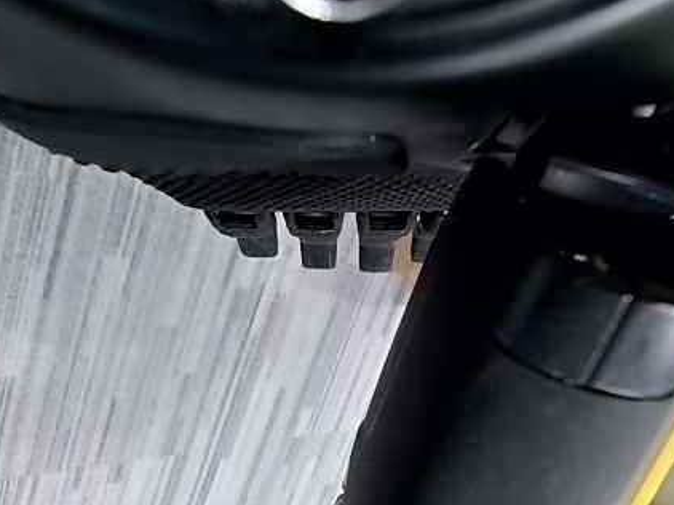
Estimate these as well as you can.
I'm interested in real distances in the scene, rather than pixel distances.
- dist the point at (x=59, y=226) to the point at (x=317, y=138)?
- 25.6 inches.
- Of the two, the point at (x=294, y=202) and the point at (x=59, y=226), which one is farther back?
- The point at (x=59, y=226).
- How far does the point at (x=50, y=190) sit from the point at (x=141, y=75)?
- 24.9 inches.
